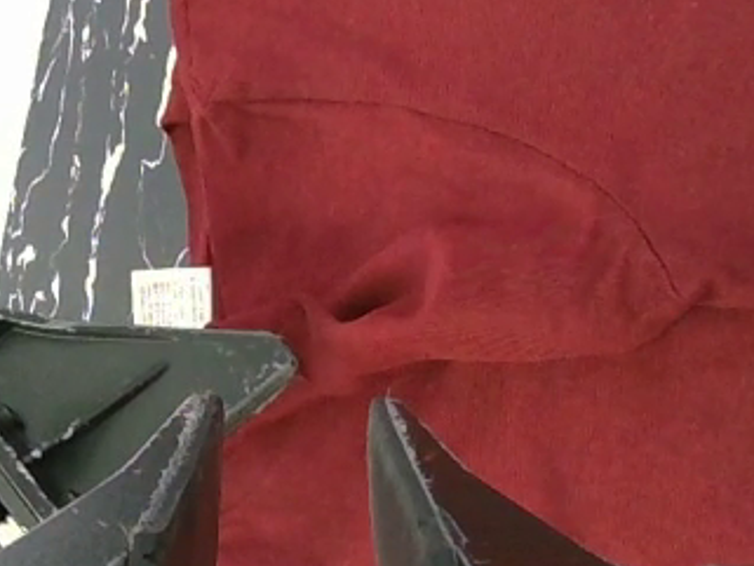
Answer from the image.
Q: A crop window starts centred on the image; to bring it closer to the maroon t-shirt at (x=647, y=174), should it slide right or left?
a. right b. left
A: a
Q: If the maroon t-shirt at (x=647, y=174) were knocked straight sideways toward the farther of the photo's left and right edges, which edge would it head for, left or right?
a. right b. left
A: b
